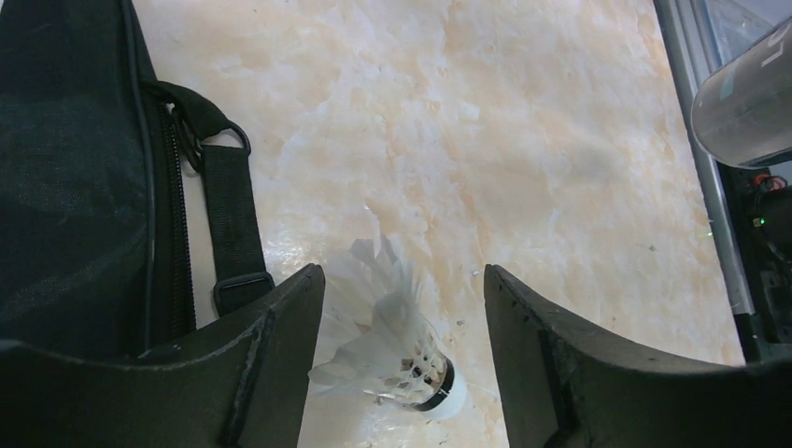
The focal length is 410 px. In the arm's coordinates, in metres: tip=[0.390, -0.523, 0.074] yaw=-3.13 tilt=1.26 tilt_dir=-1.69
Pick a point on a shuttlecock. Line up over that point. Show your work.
Shuttlecock: pixel (388, 363)
Spot straight below the gripper: (364, 297)
Gap right in the image ≈ 0.006 m
Gap up in the image ≈ -0.029 m
Image right, in the arm's axes = (cos(yaw), sin(yaw)) = (cos(-3.13), sin(-3.13)) = (-1.000, -0.012)
Image up, in the arm's axes = (-sin(yaw), cos(yaw)) = (0.012, -1.000)
Move = gap right × image right + gap up × image up = 0.006 × (-1.000, -0.012) + (-0.029) × (0.012, -1.000) = (-0.006, 0.029) m
Goal = tip + move = (0.390, -0.523) + (-0.006, 0.029) = (0.384, -0.494) m
Length of the move = √((-0.006)² + 0.029²) = 0.030 m
Already lined up (within 0.02 m)? 0.030 ≥ 0.02, so no
